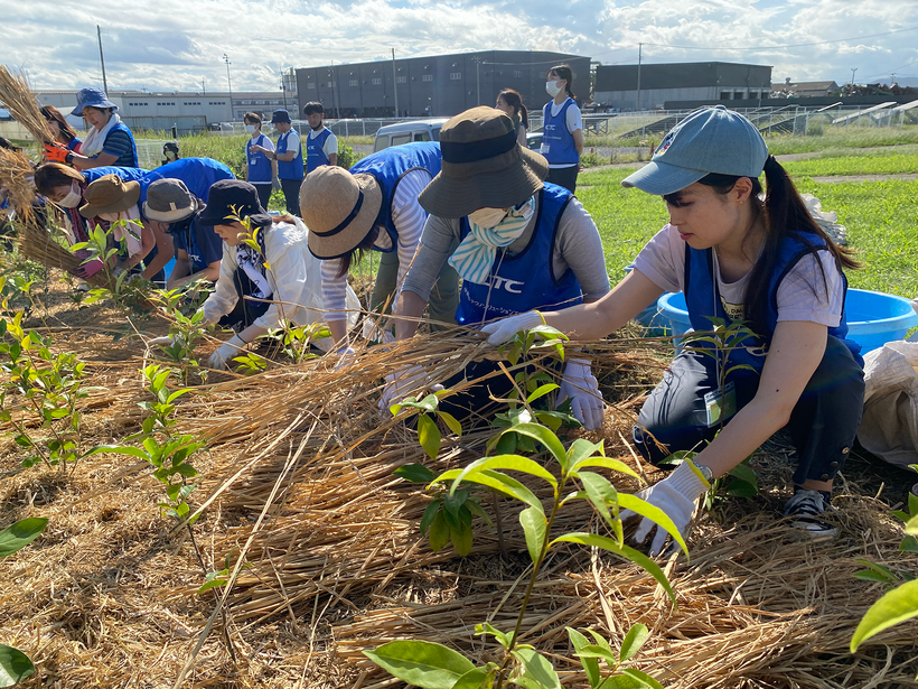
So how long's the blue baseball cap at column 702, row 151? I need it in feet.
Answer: ~1.0 feet
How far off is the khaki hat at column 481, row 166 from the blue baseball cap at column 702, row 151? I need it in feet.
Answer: ~1.9 feet
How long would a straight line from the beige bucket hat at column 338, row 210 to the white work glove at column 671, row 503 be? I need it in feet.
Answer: ~4.2 feet
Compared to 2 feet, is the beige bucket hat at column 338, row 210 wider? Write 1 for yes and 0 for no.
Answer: 0
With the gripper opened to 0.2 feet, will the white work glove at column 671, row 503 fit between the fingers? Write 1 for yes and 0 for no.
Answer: 0
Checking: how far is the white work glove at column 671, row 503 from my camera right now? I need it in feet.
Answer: ~5.3 feet
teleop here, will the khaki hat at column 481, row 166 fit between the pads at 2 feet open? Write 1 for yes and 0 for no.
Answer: 1
